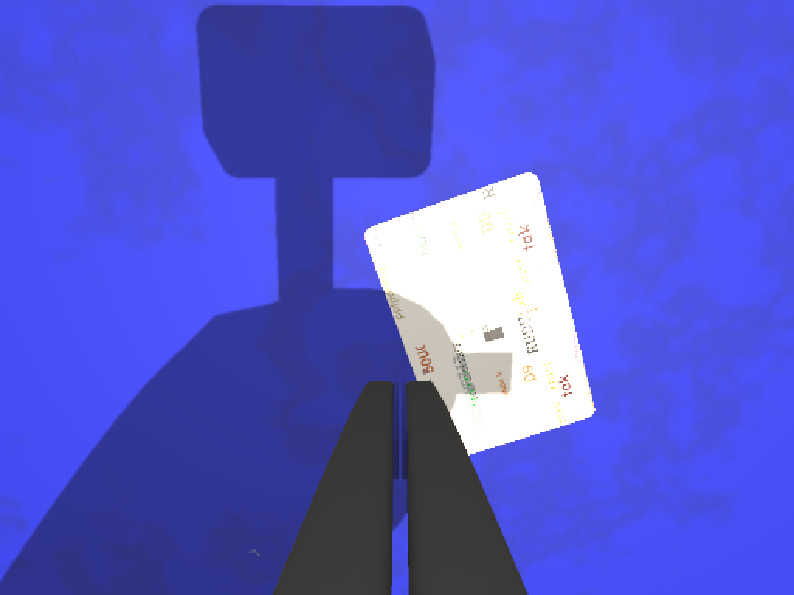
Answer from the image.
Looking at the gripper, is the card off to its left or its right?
To line up with the card, the gripper must shift right.

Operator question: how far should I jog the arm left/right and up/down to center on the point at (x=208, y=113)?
To aim the arm at the point at (x=208, y=113), jog it 0.054 meters left and 0.061 meters up.

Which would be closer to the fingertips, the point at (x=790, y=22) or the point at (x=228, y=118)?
Between the point at (x=790, y=22) and the point at (x=228, y=118), my fingertips are closest to the point at (x=228, y=118).

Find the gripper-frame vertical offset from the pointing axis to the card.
In the tool frame, the up-or-down offset from the tool line to the card is 0.003 meters up.

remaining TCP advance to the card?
Moving straight along its axis, the tool tip reaches the level of the card after 0.040 meters.

